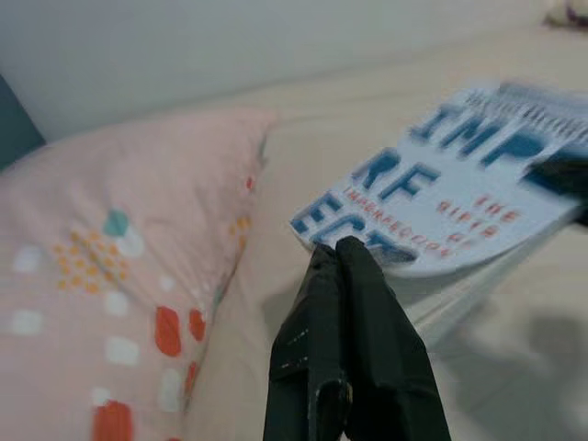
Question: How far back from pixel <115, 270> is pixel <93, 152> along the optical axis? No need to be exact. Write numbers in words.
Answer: four inches

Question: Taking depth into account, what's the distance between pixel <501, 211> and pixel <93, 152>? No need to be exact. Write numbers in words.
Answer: fifteen inches

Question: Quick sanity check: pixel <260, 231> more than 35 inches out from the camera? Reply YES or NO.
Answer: NO

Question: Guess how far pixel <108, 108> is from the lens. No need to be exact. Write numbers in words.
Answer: thirty-four inches

